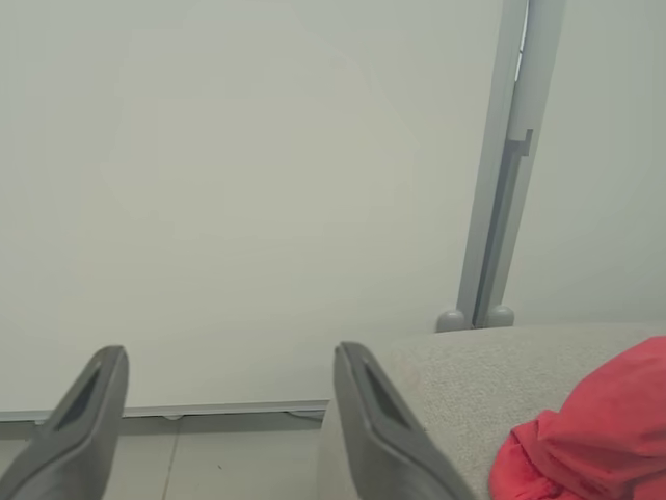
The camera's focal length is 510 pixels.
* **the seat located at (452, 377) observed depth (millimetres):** 460
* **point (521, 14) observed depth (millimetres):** 713
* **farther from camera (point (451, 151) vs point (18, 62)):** point (451, 151)
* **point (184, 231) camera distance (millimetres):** 722
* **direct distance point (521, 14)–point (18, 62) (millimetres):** 627
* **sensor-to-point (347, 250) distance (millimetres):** 779
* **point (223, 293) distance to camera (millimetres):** 768
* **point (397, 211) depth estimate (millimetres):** 772
